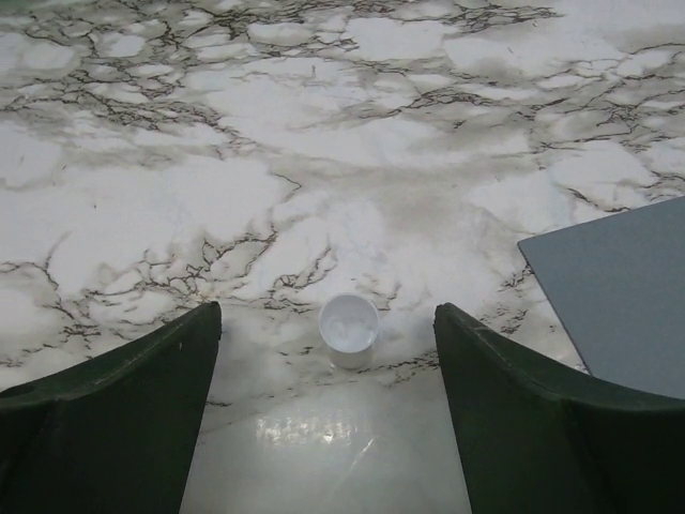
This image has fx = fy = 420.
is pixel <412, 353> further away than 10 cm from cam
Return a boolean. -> True
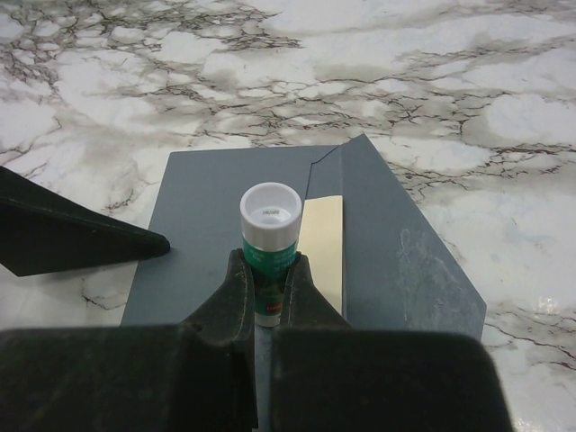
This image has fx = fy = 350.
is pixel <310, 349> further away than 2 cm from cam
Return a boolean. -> True
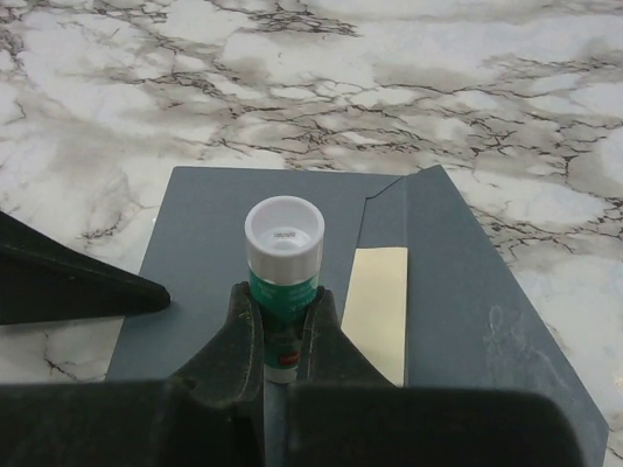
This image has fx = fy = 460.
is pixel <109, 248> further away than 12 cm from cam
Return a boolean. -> True
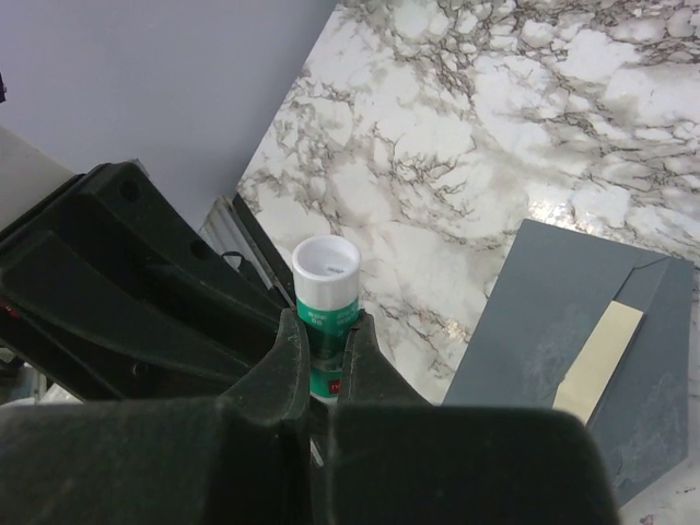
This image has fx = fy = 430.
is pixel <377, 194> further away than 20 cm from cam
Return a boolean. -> True
